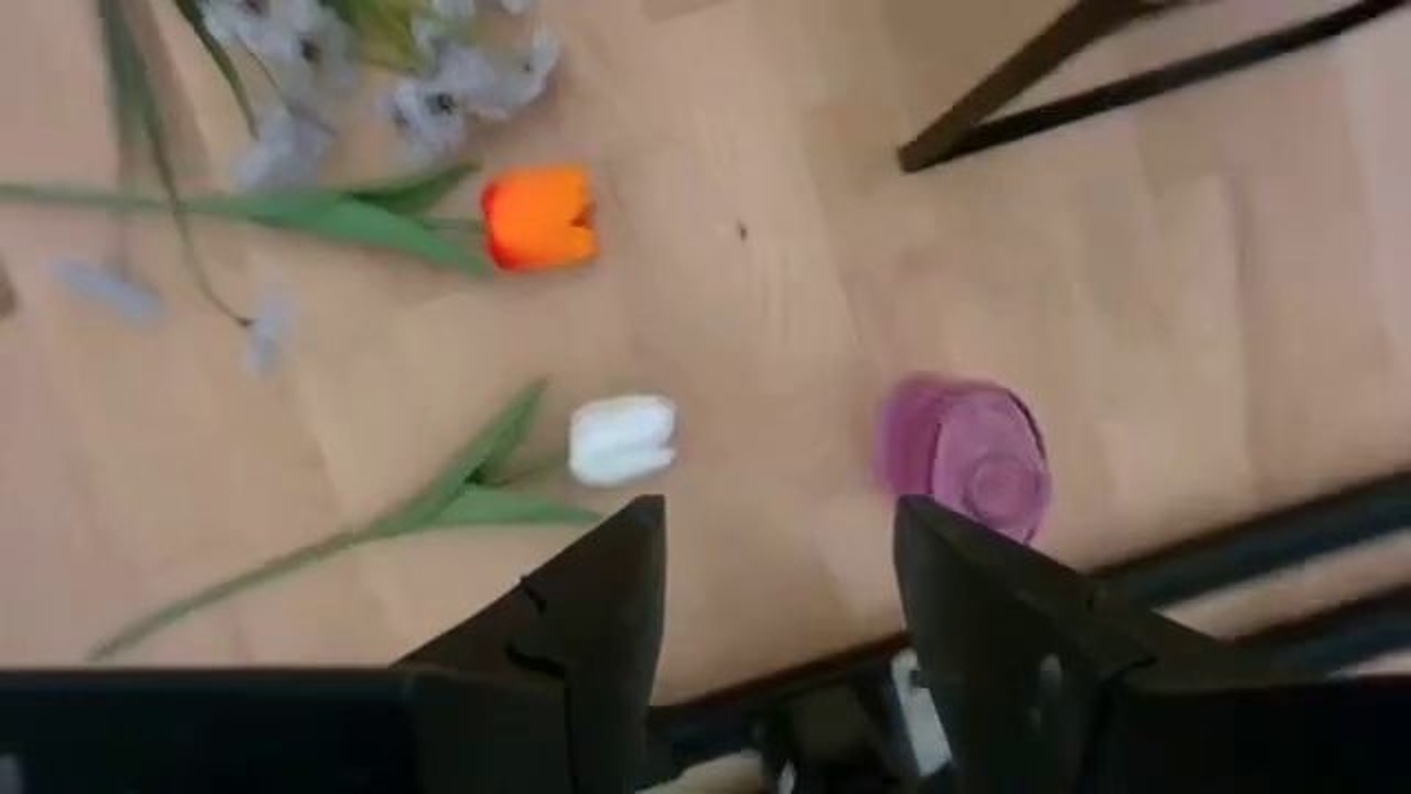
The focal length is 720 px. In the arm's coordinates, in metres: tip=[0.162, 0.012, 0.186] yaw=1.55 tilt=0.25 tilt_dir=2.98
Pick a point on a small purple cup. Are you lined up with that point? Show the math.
Small purple cup: pixel (966, 451)
Going straight down, the gripper lands at: (718, 391)
Error right in the picture ≈ 0.087 m
Error up in the picture ≈ -0.015 m
Picture right, in the arm's axes = (cos(yaw), sin(yaw)) = (cos(1.55), sin(1.55)) = (0.021, 1.000)
Picture up, in the arm's axes = (-sin(yaw), cos(yaw)) = (-1.000, 0.021)
Move = error right × picture right + error up × picture up = 0.087 × (0.021, 1.000) + (-0.015) × (-1.000, 0.021) = (0.017, 0.087) m
Target = tip + move = (0.162, 0.012) + (0.017, 0.087) = (0.179, 0.099) m
Length of the move = √(0.017² + 0.087²) = 0.089 m
Lined up (within 0.02 m)? 0.089 ≥ 0.02, so no
